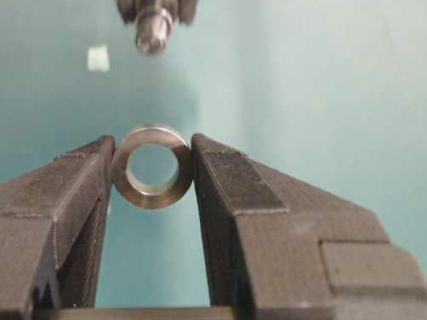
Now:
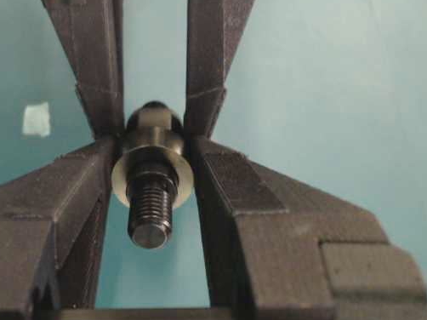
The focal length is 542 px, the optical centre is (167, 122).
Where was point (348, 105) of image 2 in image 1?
[341, 37]
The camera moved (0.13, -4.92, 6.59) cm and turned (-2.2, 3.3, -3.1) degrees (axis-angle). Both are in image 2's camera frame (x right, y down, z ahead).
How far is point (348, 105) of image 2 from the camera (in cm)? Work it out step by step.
Same point in image 1: (341, 37)
Lens distortion: small
Corrected for the turn = (341, 37) rotated by (2.2, -3.3, 3.1) degrees = (313, 26)
Parallax in y = 26 - 105 = -79 px
Pixels from centre = 26 - 122 = -96 px
Depth = (focal length * move down - pixels from centre * move ahead) / parallax = (542 * (-4.92) - (-96) * 6.59) / (-79) = (-2666.64 - (-632.64)) / (-79) = -2034 / (-79) = 25.7 cm
